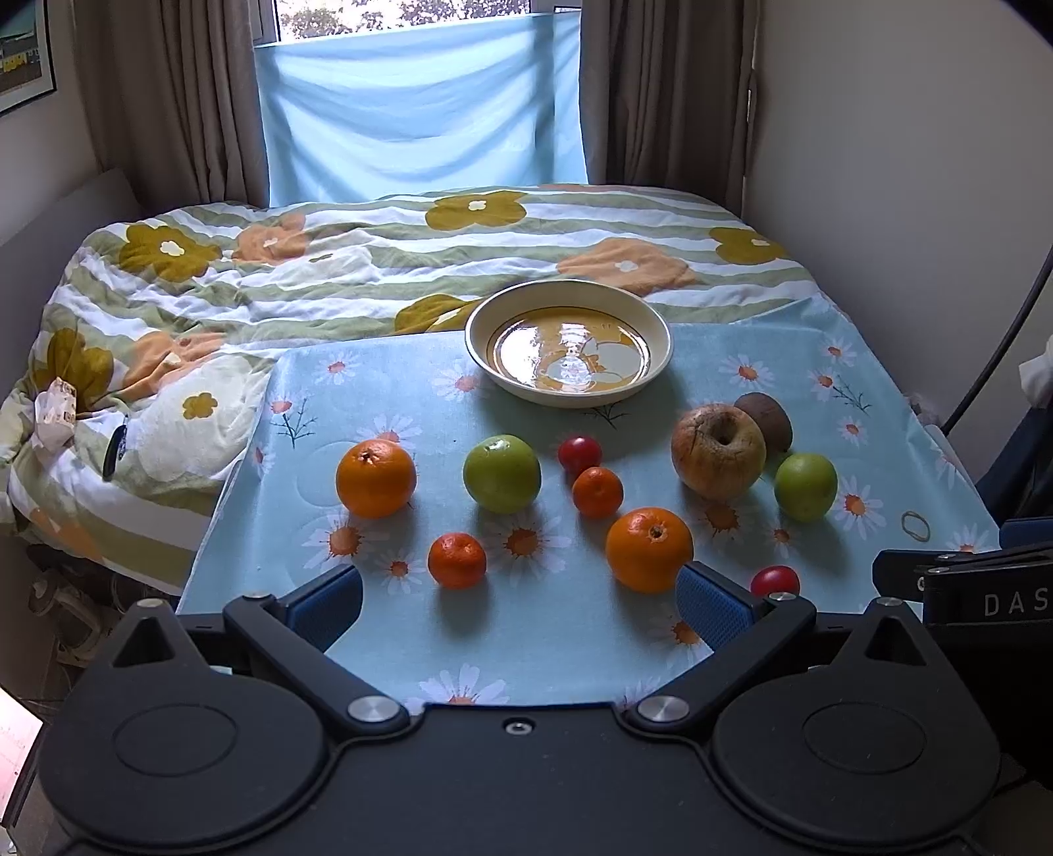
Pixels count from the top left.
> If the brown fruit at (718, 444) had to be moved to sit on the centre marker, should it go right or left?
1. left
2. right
1
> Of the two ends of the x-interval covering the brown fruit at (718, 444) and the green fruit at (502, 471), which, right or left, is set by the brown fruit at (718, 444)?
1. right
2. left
1
